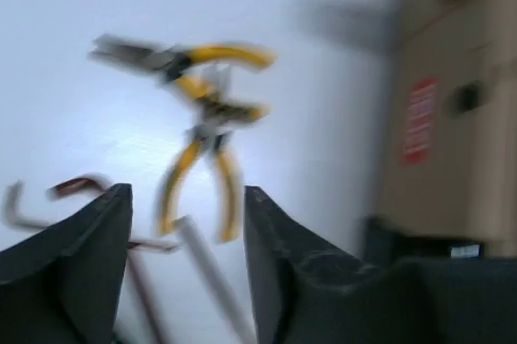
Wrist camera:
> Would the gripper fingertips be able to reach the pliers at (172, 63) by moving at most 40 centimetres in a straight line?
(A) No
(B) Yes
(B)
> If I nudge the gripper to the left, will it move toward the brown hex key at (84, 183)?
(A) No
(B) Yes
(B)
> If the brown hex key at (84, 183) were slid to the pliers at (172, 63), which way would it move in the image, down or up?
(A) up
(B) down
(A)
